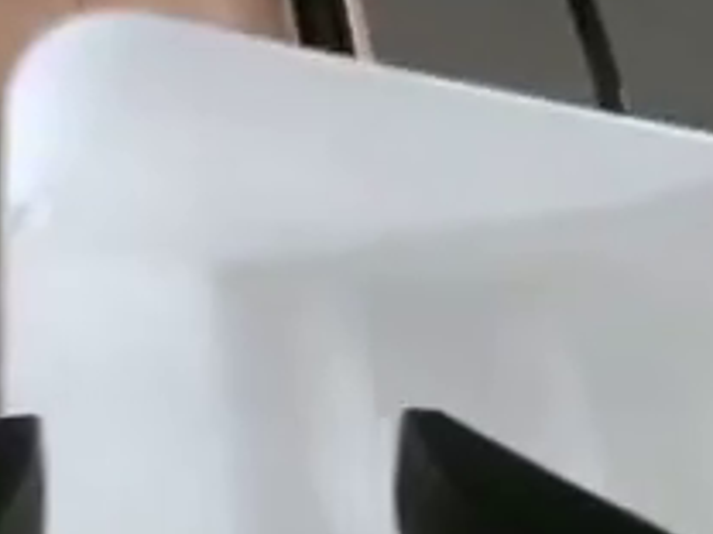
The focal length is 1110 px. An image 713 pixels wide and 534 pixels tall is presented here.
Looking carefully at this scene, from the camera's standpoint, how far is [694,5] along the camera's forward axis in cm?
247.2

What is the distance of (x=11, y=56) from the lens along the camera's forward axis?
48.4 centimetres

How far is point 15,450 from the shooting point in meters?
0.090

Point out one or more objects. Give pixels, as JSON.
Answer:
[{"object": "white basket", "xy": [450, 302]}]

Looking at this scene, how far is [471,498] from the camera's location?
0.090 meters

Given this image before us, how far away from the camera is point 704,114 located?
233.5 centimetres

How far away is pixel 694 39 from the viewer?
7.938 ft

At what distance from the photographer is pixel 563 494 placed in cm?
9.1
